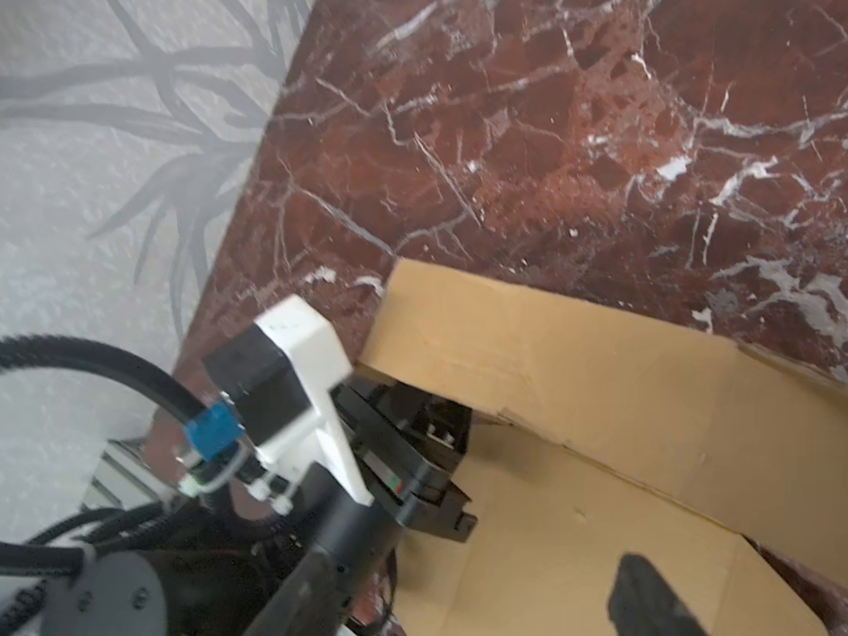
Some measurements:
If the gripper were to line up with the cardboard box located at (675, 438), would it shift left or right? Use a full sentence.
Relative to my fingers, the cardboard box located at (675, 438) is on my right.

From the tips of the fingers, how far forward along the approach axis is the cardboard box located at (675, 438)? Use a full sentence.
The approach depth from the fingertips to the cardboard box located at (675, 438) is about 2.2 inches.

